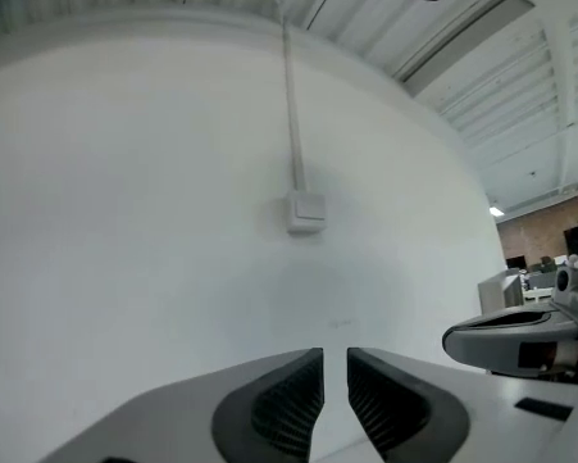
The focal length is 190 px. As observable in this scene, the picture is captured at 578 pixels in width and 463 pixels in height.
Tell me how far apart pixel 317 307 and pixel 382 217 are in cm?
35.0

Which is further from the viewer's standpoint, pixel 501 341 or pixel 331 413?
pixel 331 413

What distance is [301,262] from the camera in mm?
416

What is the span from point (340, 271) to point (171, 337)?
0.370 meters

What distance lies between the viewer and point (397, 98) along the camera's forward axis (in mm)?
961

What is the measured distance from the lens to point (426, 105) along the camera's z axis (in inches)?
47.03

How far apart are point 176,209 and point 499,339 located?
471 millimetres

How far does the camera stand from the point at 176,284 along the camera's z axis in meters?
0.321

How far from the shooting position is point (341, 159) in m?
0.567

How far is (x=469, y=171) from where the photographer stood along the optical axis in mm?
1197

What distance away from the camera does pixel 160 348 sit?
0.274 m

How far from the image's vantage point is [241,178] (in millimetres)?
432

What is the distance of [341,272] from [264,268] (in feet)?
0.603

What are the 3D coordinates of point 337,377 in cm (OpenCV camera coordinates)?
(9.5, 32.3, 34.7)

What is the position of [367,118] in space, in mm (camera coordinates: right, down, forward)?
(299, -477, 710)

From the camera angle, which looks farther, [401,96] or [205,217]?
[401,96]

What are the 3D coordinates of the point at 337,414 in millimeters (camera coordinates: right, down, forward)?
(88, 406, 310)

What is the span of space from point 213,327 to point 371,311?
14.31 inches

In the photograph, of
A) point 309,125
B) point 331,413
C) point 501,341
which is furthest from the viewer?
point 309,125

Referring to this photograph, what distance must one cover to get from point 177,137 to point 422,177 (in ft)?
2.986

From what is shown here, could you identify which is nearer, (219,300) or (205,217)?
(219,300)

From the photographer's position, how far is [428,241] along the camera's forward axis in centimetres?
61.5

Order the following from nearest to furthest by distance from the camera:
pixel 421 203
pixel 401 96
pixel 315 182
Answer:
pixel 315 182 < pixel 421 203 < pixel 401 96
